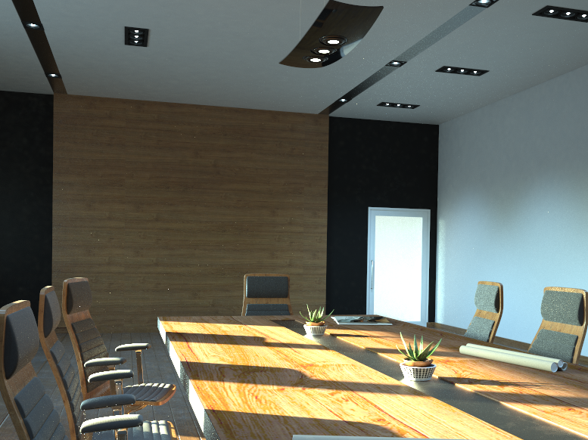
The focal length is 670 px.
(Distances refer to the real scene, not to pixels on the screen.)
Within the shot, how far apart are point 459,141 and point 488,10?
16.4ft

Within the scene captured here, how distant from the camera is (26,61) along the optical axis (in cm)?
893

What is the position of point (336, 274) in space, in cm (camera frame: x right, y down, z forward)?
(74, 96, 1170)

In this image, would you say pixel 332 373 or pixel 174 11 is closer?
pixel 332 373

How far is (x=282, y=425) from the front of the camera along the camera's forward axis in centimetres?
188

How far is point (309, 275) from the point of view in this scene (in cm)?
1148

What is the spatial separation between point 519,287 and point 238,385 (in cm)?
788

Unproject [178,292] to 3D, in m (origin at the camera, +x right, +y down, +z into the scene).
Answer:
(-1.88, 1.19, 10.94)

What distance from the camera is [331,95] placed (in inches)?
406

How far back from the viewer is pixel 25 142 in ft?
34.8

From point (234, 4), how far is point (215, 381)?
4.98 meters

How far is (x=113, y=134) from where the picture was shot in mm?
10821

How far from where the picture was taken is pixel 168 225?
10954 millimetres

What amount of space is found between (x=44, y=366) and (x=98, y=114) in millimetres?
4659

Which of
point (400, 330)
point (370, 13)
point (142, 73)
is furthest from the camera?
point (142, 73)

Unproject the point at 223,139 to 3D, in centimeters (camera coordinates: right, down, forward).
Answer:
(-116, -132, 1124)

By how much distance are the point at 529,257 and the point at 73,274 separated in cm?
687

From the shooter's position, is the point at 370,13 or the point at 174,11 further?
the point at 174,11

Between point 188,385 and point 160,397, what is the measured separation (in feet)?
4.84

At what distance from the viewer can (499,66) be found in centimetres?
852

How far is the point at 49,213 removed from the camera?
10623 mm

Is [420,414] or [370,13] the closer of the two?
[420,414]

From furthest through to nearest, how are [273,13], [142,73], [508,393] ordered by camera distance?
[142,73], [273,13], [508,393]
